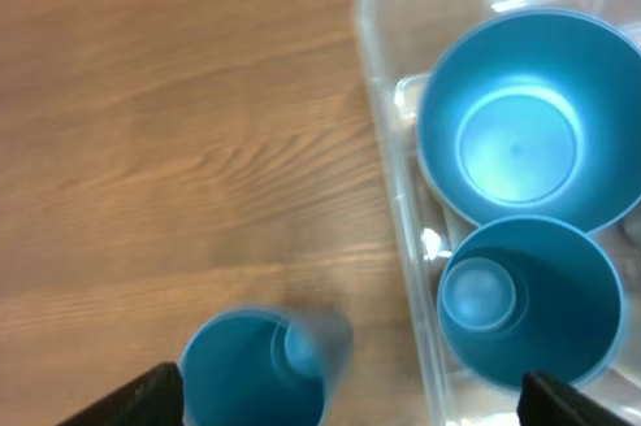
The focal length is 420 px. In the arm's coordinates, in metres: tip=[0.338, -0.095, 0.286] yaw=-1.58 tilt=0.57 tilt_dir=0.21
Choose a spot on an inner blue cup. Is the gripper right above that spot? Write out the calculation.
Inner blue cup: at (529, 303)
Where the gripper would land: (400, 304)
Gap right in the image ≈ 0.108 m
Gap up in the image ≈ 0.004 m
Image right, in the arm's axes = (cos(yaw), sin(yaw)) = (cos(-1.58), sin(-1.58)) = (-0.009, -1.000)
Image up, in the arm's axes = (-sin(yaw), cos(yaw)) = (1.000, -0.009)
Move = gap right × image right + gap up × image up = 0.108 × (-0.009, -1.000) + 0.004 × (1.000, -0.009) = (0.003, -0.108) m
Target = tip + move = (0.338, -0.095) + (0.003, -0.108) = (0.341, -0.203) m
Distance to move = √(0.003² + (-0.108)²) = 0.108 m
Lined up (within 0.02 m)? 0.108 ≥ 0.02, so no
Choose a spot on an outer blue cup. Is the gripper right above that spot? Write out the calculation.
Outer blue cup: at (252, 382)
Where the gripper would land: (400, 304)
Gap right in the image ≈ -0.112 m
Gap up in the image ≈ -0.058 m
Image right, in the arm's axes = (cos(yaw), sin(yaw)) = (cos(-1.58), sin(-1.58)) = (-0.009, -1.000)
Image up, in the arm's axes = (-sin(yaw), cos(yaw)) = (1.000, -0.009)
Move = gap right × image right + gap up × image up = -0.112 × (-0.009, -1.000) + (-0.058) × (1.000, -0.009) = (-0.057, 0.113) m
Target = tip + move = (0.338, -0.095) + (-0.057, 0.113) = (0.281, 0.018) m
Distance to move = √((-0.057)² + 0.113²) = 0.127 m
Lined up (within 0.02 m)? 0.127 ≥ 0.02, so no
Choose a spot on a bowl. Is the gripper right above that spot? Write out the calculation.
Bowl: at (542, 116)
Where the gripper would land: (400, 304)
Gap right in the image ≈ 0.123 m
Gap up in the image ≈ 0.161 m
Image right, in the arm's axes = (cos(yaw), sin(yaw)) = (cos(-1.58), sin(-1.58)) = (-0.009, -1.000)
Image up, in the arm's axes = (-sin(yaw), cos(yaw)) = (1.000, -0.009)
Move = gap right × image right + gap up × image up = 0.123 × (-0.009, -1.000) + 0.161 × (1.000, -0.009) = (0.160, -0.124) m
Target = tip + move = (0.338, -0.095) + (0.160, -0.124) = (0.498, -0.219) m
Distance to move = √(0.160² + (-0.124)²) = 0.202 m
Lined up (within 0.02 m)? 0.202 ≥ 0.02, so no
